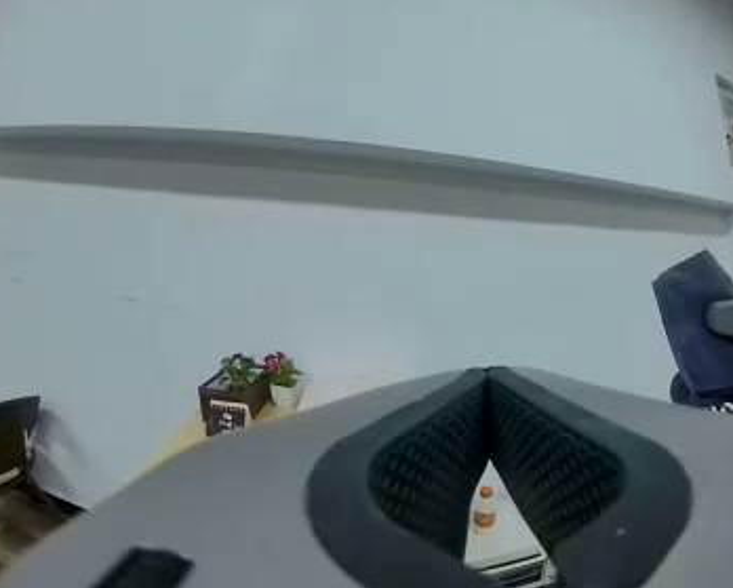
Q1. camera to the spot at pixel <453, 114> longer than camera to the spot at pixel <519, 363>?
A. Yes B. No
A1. B

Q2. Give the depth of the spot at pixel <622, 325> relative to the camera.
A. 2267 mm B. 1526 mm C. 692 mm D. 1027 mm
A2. D

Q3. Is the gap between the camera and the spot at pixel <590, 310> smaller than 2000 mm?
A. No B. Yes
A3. B

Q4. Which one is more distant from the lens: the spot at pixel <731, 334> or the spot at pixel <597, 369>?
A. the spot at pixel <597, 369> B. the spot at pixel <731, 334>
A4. A

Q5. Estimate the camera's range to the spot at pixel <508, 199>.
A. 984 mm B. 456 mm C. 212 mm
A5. A

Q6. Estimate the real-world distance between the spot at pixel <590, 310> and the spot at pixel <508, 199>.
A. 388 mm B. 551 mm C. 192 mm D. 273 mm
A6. B

